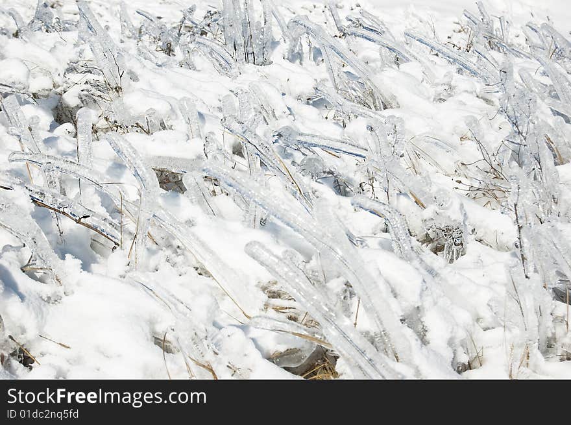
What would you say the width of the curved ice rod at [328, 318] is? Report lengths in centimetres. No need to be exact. 2 cm.
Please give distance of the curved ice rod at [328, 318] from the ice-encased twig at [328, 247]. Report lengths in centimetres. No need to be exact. 7 cm.
